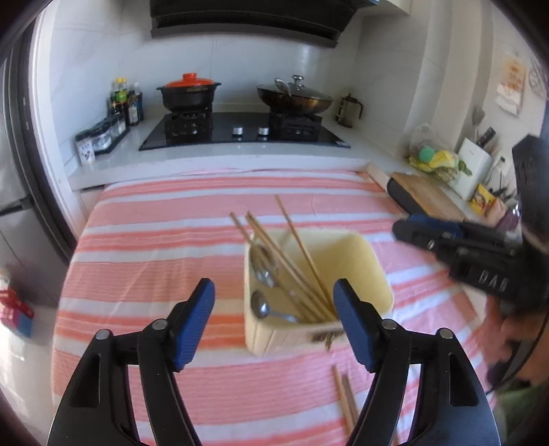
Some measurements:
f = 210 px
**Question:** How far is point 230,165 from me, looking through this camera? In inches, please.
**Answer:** 22.5 in from the camera.

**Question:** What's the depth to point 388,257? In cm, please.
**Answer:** Around 41.4 cm.

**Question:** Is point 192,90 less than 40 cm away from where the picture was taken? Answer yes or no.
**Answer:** No

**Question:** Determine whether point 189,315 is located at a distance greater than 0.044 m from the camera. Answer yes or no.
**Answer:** Yes

